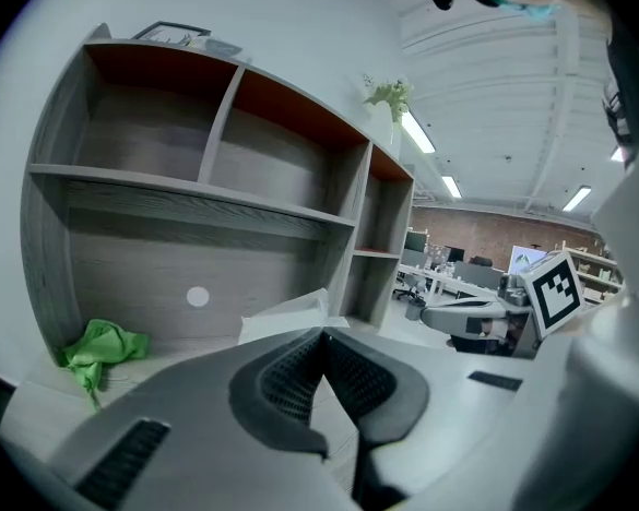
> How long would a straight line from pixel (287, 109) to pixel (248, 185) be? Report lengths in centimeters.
17.9 centimeters
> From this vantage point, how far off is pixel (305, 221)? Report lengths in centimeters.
41.0 centimeters
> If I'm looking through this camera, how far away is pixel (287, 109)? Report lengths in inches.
10.3 inches
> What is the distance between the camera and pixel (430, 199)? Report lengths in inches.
167.2 inches
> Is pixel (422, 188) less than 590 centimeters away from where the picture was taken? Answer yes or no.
yes
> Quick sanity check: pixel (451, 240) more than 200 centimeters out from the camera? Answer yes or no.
yes
